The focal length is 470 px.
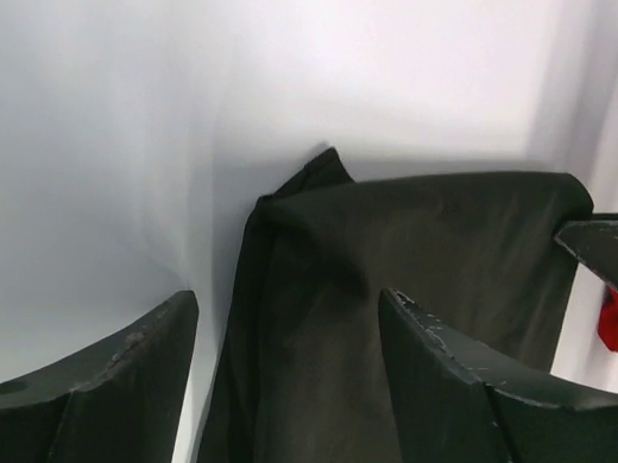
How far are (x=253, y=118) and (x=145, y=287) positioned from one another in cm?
6.0

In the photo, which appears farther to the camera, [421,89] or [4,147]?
[421,89]

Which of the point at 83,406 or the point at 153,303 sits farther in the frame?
the point at 153,303

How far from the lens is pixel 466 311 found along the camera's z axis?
0.250 metres

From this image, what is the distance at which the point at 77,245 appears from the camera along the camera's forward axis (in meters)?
0.117

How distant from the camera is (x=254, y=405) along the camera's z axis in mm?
170

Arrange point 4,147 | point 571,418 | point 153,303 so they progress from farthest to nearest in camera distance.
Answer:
1. point 153,303
2. point 4,147
3. point 571,418

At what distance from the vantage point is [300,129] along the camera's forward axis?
6.06 inches

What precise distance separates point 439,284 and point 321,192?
9.1 cm

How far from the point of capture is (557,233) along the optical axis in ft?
0.955

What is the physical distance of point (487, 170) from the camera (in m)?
0.244

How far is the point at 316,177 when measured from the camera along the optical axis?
0.546 feet

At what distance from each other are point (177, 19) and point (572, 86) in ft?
0.834

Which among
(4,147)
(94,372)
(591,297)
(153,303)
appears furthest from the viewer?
(591,297)

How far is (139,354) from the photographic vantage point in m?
0.093

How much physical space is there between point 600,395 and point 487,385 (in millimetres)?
15

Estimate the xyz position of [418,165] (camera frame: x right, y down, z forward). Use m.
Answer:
(0.047, -0.029, 0.203)

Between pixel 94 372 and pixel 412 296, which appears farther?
pixel 412 296

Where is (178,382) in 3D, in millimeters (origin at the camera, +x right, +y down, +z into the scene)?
(-36, 42, 125)

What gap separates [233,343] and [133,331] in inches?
2.34

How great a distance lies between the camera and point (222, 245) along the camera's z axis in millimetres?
147

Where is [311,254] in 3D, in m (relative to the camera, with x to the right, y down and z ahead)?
(0.001, 0.008, 0.164)

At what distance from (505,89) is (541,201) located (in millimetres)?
79
